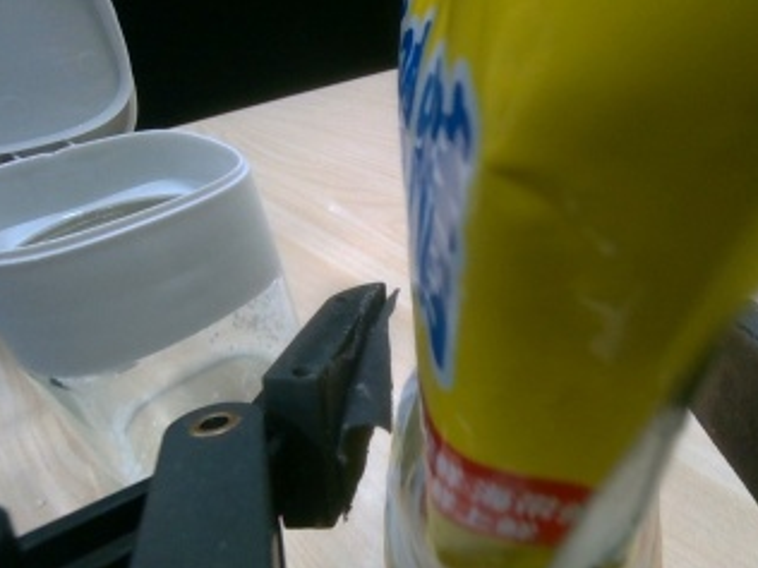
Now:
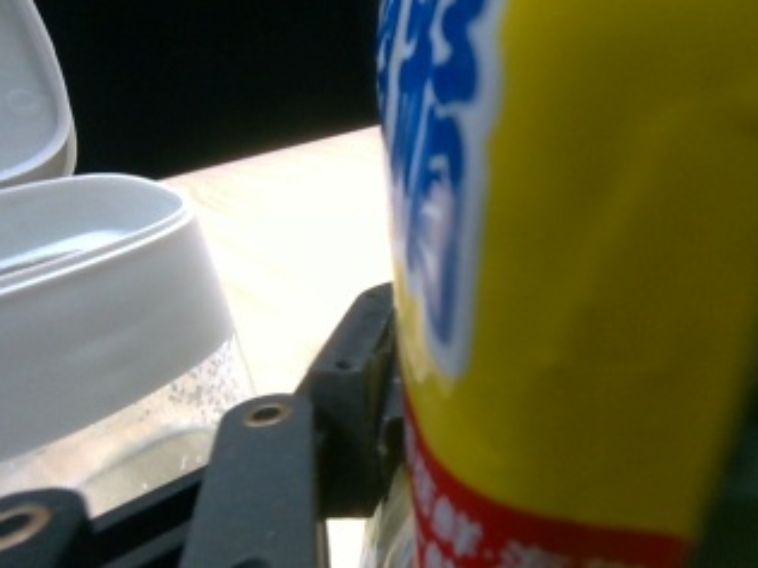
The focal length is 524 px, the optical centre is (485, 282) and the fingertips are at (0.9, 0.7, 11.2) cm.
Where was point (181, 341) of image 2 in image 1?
[242, 278]
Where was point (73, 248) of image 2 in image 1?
[142, 195]
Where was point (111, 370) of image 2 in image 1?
[190, 300]
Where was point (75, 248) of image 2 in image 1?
[144, 195]
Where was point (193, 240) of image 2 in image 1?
[249, 193]
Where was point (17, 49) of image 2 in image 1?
[86, 20]
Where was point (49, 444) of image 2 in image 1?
[141, 358]
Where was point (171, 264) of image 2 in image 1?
[234, 214]
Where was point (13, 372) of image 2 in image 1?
[120, 299]
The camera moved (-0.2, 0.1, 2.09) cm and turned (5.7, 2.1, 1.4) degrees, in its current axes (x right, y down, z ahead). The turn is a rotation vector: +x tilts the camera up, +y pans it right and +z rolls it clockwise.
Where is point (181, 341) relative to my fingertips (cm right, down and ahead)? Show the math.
Same point in image 1: (242, 278)
Lens distortion: small
Without the rotation = (242, 278) rotated by (-5.7, -2.1, -1.4) degrees = (218, 337)
Parallax in x = 218 − 181 = 37 px
Pixels from centre = 218 − 485 = -267 px
Depth = (focal length × move right − pixels from centre × move ahead) ÷ parallax = (524 × (-0.2) − (-267) × 2.09) ÷ 37 = (-104.8 − (-558.03)) ÷ 37 = 453.23 ÷ 37 = 12.2 cm
Right of the camera = (x − centre x) × depth ÷ focal length = (181 − 485) × 12.2 ÷ 524 = -7.1 cm
Down from the camera = (y − centre y) × depth ÷ focal length = (341 − 282) × 12.2 ÷ 524 = 1.4 cm
Offset = (right, down, depth) − fingertips = (-7.1, 1.4, 12.2) − (0.9, 0.7, 11.2) = (-8.0, 0.7, 1.0) cm
Between the fingers? no
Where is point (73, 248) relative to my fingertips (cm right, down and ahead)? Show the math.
Same point in image 1: (142, 195)
Lens distortion: small
Without the rotation = (142, 195) rotated by (-5.7, -2.1, -1.4) degrees = (116, 255)
Parallax in x = 116 − 73 = 43 px
Pixels from centre = 116 − 485 = -369 px
Depth = (focal length × move right − pixels from centre × move ahead) ÷ parallax = (524 × (-0.2) − (-369) × 2.09) ÷ 43 = (-104.8 − (-771.21)) ÷ 43 = 666.41 ÷ 43 = 15.5 cm
Right of the camera ≈ -12.4 cm
Down from the camera ≈ -1.0 cm
Offset = (right, down, depth) − fingertips = (-12.4, -1.0, 15.5) − (0.9, 0.7, 11.2) = (-13.3, -1.7, 4.3) cm
Between the fingers? no
